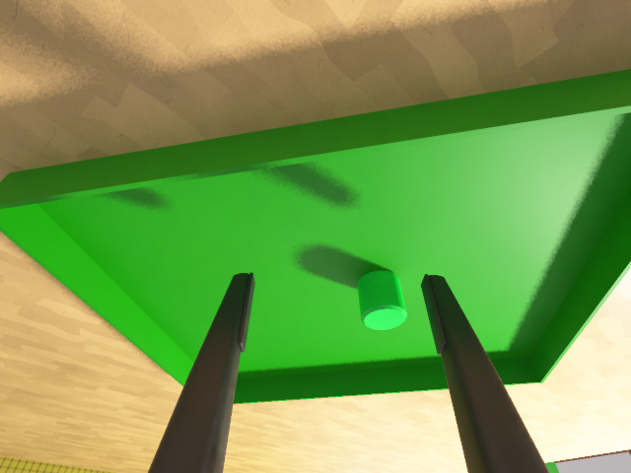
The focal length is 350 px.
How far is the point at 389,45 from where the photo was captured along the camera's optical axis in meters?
0.11

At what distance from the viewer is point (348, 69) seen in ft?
0.37

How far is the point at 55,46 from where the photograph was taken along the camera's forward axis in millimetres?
108

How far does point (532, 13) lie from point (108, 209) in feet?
0.56

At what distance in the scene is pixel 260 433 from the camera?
411 mm

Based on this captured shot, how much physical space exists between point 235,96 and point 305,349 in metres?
0.18

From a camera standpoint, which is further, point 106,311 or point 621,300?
point 621,300

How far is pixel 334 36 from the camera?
0.350 feet

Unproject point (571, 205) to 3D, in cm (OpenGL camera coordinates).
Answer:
(11.3, 1.4, -15.2)

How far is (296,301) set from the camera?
205mm

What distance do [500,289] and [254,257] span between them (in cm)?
14.0

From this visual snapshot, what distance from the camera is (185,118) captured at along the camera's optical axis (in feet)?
0.41

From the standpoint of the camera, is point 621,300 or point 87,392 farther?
point 87,392

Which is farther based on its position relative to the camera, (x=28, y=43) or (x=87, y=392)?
(x=87, y=392)

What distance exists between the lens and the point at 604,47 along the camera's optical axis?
10.9 cm

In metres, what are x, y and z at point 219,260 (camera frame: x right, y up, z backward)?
(-0.050, -0.012, -0.178)

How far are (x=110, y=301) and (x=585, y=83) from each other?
228 mm

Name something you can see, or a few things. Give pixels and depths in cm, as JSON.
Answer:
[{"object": "tray", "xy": [346, 221], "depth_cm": 15.9}, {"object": "cylinder", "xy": [381, 301], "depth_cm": 17.0}]
